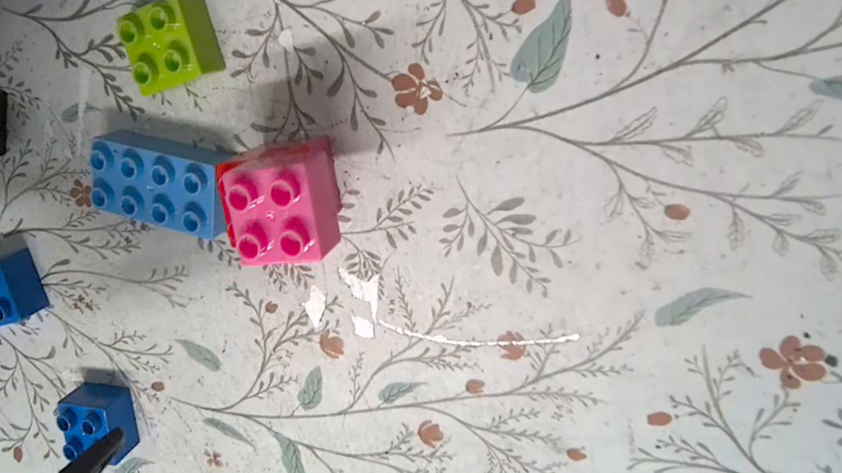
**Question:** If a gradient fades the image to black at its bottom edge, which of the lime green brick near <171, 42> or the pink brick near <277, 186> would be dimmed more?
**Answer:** the pink brick

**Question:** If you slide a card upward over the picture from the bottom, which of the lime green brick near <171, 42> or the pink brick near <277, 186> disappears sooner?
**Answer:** the pink brick

